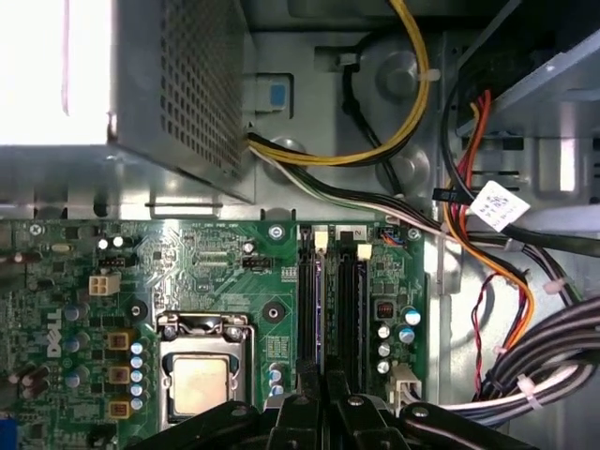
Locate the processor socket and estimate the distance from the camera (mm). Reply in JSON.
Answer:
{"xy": [202, 374], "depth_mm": 194}

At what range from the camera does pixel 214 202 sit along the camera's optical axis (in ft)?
0.65

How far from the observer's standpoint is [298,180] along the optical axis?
0.627 ft

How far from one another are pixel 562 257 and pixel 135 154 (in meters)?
0.24

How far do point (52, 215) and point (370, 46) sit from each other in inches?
8.00

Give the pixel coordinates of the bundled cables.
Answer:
(511, 310)

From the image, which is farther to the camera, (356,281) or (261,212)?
(261,212)

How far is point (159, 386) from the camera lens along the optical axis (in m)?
0.20

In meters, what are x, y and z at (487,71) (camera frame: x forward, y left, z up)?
(0.140, -0.072, 0.060)

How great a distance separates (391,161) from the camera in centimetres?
20.8

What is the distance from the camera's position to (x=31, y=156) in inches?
2.70

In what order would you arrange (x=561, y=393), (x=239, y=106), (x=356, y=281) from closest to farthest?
1. (x=561, y=393)
2. (x=239, y=106)
3. (x=356, y=281)

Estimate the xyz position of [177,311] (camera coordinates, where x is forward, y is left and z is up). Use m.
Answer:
(0.199, 0.064, -0.044)

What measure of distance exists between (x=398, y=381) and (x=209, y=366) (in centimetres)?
9.6

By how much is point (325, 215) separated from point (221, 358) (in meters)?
0.09

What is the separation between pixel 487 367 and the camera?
21.2 cm

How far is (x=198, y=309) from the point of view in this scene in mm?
200

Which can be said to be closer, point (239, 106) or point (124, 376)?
point (239, 106)

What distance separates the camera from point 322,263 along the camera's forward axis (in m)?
0.18

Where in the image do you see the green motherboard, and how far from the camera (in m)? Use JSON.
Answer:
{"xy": [187, 258], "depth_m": 0.201}
